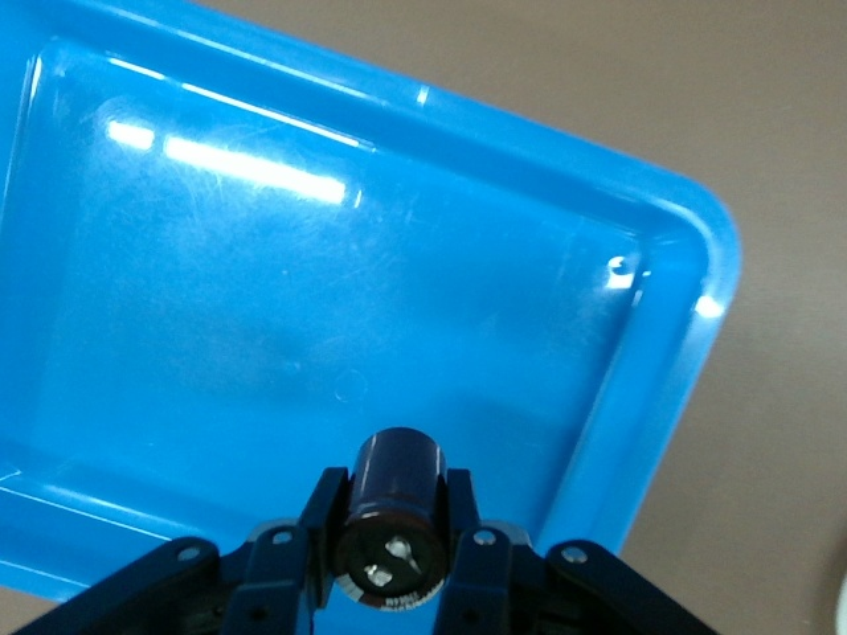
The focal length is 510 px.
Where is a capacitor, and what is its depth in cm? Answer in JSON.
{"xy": [393, 509], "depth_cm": 13.0}
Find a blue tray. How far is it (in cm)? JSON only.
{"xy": [266, 266], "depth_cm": 23.3}
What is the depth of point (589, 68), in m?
0.22
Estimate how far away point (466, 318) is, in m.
0.24
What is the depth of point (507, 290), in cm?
23.5
